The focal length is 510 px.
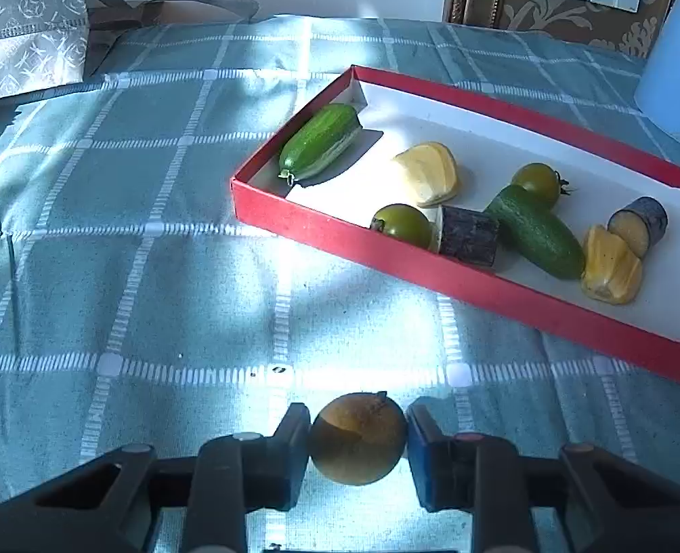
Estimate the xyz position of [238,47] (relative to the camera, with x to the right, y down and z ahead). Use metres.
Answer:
(-0.110, -0.245, 0.495)

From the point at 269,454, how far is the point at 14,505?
5.2 centimetres

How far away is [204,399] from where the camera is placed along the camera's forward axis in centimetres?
23.5

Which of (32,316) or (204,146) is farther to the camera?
(204,146)

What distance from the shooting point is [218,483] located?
0.263 feet

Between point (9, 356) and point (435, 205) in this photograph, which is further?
point (435, 205)

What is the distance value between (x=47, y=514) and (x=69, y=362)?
20.1 cm

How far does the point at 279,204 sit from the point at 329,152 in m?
0.074

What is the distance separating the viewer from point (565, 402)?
0.789ft

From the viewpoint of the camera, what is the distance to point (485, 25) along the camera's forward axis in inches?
24.98

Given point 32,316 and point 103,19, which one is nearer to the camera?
point 32,316

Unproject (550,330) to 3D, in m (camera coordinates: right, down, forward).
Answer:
(0.117, 0.030, 0.264)

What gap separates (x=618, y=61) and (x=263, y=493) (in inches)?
27.28

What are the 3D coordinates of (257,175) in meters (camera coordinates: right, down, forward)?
(-0.053, -0.065, 0.318)

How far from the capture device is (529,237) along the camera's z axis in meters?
0.285

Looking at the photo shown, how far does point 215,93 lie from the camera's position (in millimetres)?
424

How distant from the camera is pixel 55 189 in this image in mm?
334

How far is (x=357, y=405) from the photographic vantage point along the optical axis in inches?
5.52

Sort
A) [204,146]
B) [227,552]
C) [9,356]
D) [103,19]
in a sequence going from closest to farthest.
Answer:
[227,552]
[9,356]
[204,146]
[103,19]

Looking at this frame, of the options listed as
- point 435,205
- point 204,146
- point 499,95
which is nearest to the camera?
point 435,205

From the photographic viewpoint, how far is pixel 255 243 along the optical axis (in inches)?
11.93

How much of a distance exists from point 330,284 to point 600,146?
24.9 centimetres

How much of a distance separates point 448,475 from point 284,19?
57.8 cm
